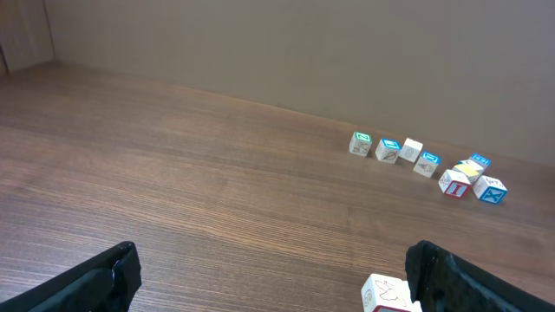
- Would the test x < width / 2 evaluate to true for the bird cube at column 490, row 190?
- no
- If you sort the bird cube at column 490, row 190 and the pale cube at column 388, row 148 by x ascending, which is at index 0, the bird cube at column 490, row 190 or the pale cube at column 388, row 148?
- the pale cube
